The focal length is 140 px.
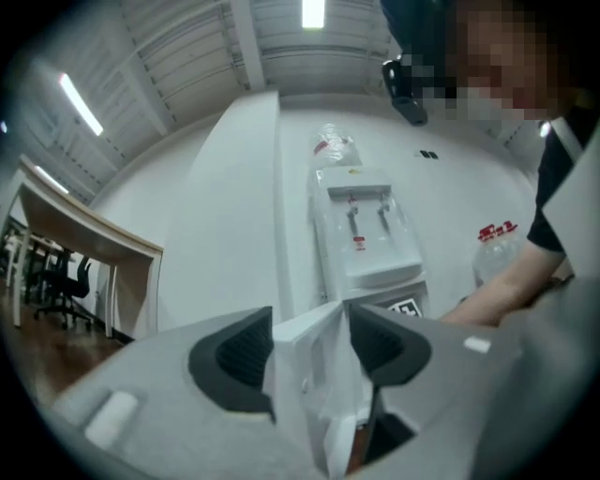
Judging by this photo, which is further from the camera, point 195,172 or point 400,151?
point 400,151

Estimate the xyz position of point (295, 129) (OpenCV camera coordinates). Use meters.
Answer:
(-0.086, -0.979, 1.081)

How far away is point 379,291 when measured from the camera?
327 mm

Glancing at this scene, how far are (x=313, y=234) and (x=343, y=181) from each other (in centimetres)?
31.2

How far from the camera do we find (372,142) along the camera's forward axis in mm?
975

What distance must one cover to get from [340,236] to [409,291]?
0.911 ft

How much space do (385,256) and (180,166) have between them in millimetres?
1795

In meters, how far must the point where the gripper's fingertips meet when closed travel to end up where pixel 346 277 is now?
0.253

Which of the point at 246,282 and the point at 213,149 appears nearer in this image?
the point at 246,282

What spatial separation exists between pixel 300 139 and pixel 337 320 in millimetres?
1240

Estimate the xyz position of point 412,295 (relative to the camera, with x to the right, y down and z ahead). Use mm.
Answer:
(338, 179, 364)

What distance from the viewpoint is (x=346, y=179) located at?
0.454 metres

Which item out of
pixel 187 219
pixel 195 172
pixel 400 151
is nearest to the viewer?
pixel 187 219

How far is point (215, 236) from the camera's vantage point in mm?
458

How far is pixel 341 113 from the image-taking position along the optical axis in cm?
119.4

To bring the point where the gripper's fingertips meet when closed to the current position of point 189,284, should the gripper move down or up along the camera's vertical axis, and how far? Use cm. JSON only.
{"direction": "down", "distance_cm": 10.4}

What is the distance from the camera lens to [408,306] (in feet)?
1.159

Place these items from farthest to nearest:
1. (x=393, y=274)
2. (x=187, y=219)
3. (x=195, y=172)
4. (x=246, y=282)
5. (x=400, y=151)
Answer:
(x=400, y=151), (x=195, y=172), (x=187, y=219), (x=246, y=282), (x=393, y=274)

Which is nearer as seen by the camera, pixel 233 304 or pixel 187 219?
pixel 233 304

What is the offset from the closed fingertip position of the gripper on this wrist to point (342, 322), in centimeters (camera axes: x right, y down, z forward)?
(8.1, 14.6, 19.5)

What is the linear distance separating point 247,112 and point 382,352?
57.19 inches

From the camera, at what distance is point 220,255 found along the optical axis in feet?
1.410

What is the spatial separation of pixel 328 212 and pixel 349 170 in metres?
0.201

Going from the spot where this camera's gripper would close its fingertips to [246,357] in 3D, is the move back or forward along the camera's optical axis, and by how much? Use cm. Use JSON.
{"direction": "back", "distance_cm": 5.4}

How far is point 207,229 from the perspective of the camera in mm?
471

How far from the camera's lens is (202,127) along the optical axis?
131.2cm

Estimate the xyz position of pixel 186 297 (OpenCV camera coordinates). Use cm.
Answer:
(-40.9, 20.2, 38.0)
